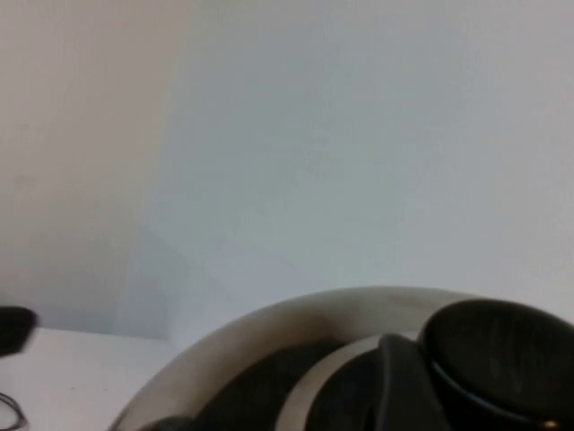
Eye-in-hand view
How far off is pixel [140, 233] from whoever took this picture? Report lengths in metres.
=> The camera is 1.237 metres from pixel [140, 233].
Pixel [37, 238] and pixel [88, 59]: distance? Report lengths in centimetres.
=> Approximately 41.0 centimetres.
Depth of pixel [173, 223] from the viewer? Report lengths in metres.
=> 1.128 metres from the camera.
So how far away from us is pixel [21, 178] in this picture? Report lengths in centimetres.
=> Estimated at 119.3 centimetres.
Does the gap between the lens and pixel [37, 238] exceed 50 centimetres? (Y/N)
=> Y.
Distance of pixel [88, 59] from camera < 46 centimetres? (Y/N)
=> N.
